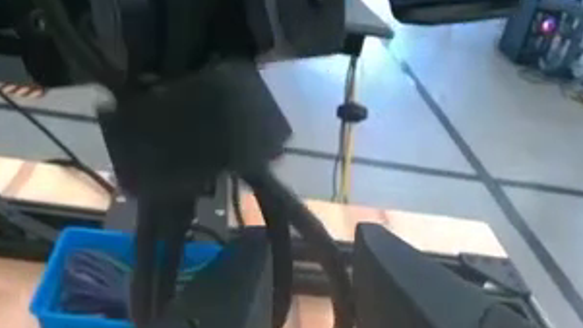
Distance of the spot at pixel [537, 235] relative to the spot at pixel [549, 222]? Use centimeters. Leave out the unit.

16.8

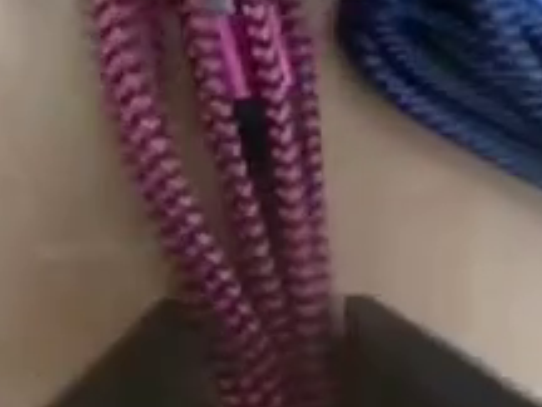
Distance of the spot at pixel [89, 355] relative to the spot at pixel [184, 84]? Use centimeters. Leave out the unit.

3.6

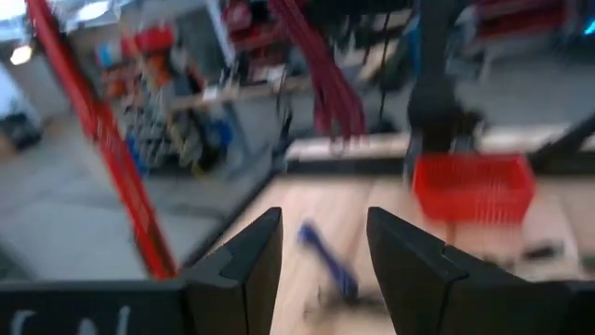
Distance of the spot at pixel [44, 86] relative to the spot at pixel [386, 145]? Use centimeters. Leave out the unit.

562.5

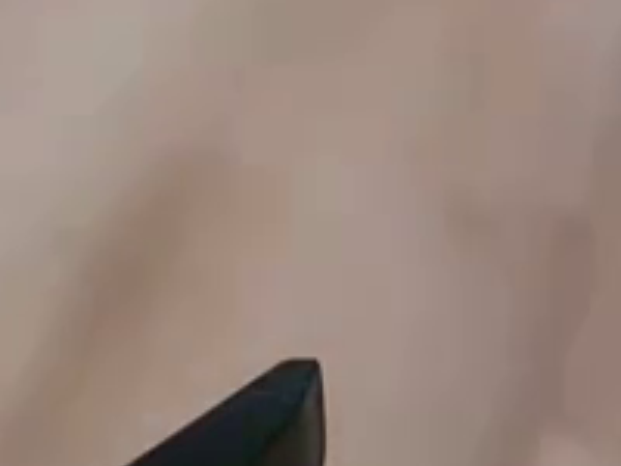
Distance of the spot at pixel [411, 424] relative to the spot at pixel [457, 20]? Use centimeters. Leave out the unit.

16.6

